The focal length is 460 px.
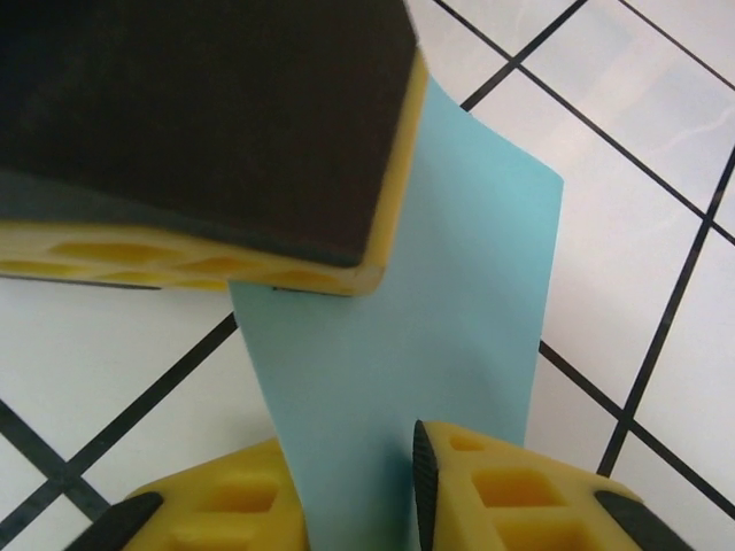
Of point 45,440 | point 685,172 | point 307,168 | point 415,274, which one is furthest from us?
point 685,172

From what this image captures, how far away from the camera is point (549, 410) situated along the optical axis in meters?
0.125

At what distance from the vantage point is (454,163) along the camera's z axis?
0.144m

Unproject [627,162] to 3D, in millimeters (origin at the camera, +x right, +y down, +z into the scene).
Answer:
(104, -47, 179)

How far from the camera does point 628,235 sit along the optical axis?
6.38 inches

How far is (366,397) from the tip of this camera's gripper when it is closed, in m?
0.011

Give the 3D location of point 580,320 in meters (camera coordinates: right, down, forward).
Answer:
(0.066, 0.013, 0.141)

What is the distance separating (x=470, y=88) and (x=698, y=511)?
154 millimetres

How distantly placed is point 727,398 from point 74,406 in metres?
0.185

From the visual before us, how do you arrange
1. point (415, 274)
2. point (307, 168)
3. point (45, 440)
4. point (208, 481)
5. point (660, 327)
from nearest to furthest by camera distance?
1. point (307, 168)
2. point (208, 481)
3. point (45, 440)
4. point (415, 274)
5. point (660, 327)

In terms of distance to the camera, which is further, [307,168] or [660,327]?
[660,327]

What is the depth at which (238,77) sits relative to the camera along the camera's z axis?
1.33 inches

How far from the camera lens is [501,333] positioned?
126mm

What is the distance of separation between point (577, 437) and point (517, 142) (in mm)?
103

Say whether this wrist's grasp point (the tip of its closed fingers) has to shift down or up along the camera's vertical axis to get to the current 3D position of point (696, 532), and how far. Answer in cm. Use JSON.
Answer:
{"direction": "down", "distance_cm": 3.4}

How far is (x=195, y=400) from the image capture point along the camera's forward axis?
10.2cm

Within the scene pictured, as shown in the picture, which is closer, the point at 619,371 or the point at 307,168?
the point at 307,168

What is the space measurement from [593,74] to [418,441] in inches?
7.44

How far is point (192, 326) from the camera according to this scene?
0.108m

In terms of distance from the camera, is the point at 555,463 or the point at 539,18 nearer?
the point at 555,463

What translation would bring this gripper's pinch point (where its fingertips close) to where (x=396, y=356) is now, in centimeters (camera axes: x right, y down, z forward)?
(0.5, -1.6, 1.6)

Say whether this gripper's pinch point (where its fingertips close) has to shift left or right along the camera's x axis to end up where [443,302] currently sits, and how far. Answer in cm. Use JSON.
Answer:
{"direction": "right", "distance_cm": 1.9}

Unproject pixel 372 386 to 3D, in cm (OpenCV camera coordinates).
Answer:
(0.1, 2.4, 10.2)

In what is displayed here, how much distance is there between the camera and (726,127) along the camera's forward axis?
21.0 centimetres

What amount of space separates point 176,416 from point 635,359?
13.3cm

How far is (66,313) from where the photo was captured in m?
0.101

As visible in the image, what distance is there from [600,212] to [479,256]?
0.204ft
